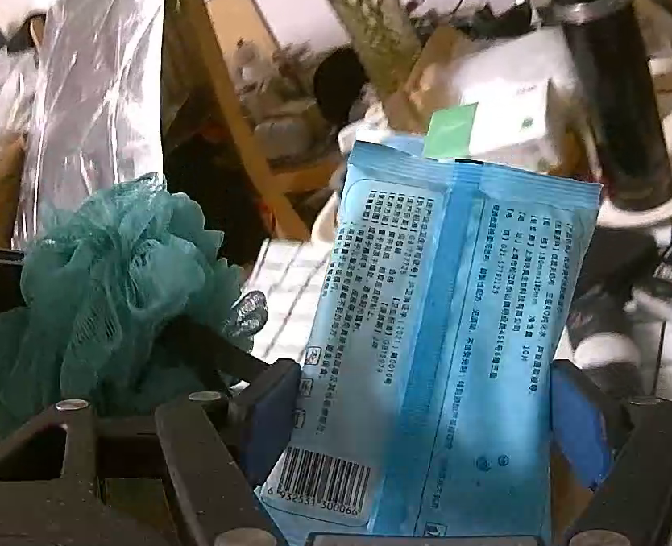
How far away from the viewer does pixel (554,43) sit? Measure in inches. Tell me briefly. Pixel (554,43) sits 24.0 inches from the camera.
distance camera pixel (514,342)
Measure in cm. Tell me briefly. From the lens, pixel (514,342) is about 13.6 centimetres away.
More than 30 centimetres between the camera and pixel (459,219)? no
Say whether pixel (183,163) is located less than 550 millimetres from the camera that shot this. no
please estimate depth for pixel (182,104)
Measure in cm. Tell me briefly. Seen from the camera, pixel (182,104) lies at a depth of 87.3 centimetres.
